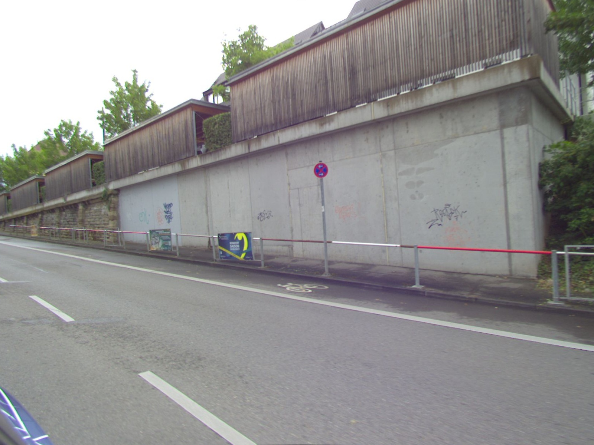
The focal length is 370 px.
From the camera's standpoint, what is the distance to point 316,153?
1195cm

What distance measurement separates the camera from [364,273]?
9.63 meters

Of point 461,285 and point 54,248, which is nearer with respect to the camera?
point 461,285

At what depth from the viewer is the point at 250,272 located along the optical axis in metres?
11.3

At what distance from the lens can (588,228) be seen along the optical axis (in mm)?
8390

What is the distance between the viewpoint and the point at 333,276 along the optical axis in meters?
9.77

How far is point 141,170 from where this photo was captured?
20171 millimetres

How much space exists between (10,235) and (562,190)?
4289 cm

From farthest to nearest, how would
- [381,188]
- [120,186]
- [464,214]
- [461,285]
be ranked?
[120,186], [381,188], [464,214], [461,285]

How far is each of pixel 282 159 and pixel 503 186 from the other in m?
7.00

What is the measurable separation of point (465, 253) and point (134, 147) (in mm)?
18169

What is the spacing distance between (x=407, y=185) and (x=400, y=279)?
2567mm

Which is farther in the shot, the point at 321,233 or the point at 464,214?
the point at 321,233

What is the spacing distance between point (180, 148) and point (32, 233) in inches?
849

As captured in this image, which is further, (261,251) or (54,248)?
(54,248)

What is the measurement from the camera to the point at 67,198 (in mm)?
28363

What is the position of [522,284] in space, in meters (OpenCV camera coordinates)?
(4.43, 1.18, 7.20)

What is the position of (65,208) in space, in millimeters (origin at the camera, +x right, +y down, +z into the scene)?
(-17981, -1046, 29106)

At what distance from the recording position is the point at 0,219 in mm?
45088

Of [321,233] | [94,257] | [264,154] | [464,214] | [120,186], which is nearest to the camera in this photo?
[464,214]

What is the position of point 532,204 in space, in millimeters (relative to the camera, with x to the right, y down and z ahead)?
(5661, -431, 8798)

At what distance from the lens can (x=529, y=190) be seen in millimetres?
8883

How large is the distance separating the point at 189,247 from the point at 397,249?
35.0ft
